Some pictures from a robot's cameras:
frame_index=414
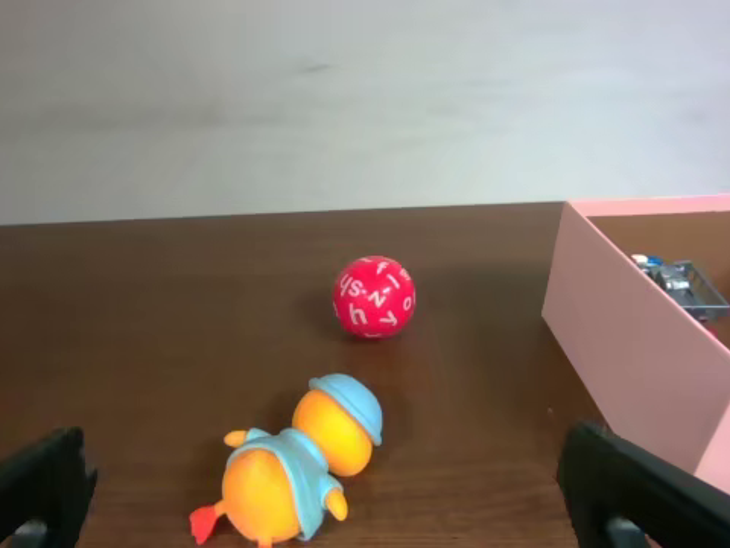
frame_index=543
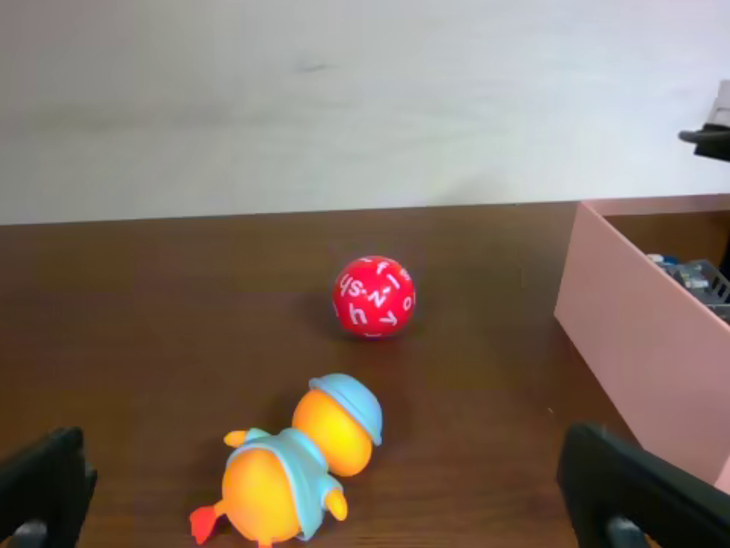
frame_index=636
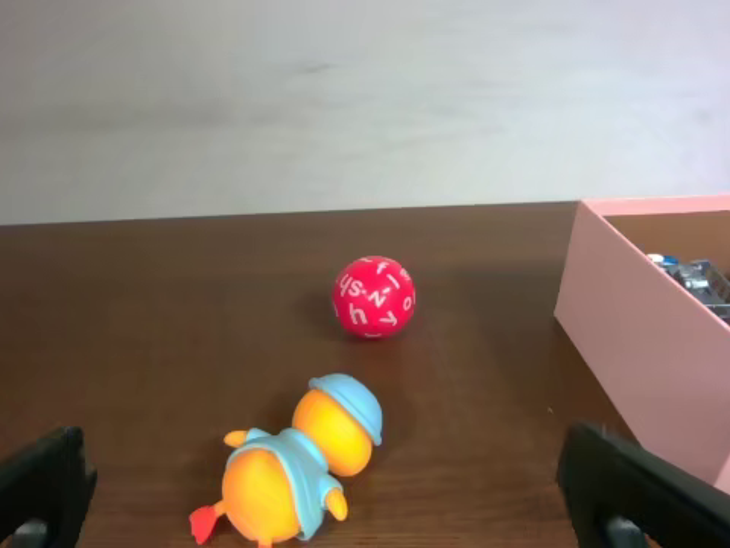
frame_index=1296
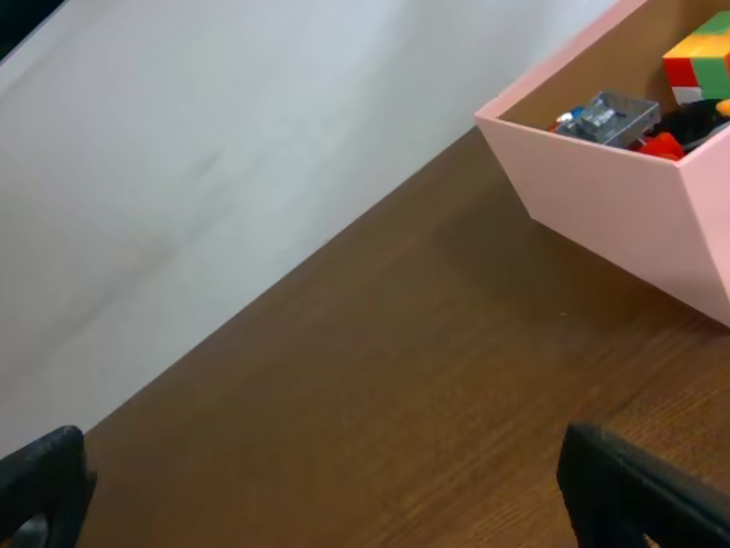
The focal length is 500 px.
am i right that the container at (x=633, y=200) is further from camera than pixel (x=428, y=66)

No

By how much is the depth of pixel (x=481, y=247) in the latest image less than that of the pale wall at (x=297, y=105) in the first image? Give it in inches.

5.7

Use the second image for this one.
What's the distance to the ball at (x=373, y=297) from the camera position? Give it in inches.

14.6

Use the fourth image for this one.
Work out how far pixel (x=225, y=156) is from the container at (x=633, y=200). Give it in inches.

18.0

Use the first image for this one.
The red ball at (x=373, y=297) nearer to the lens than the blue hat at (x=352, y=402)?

No

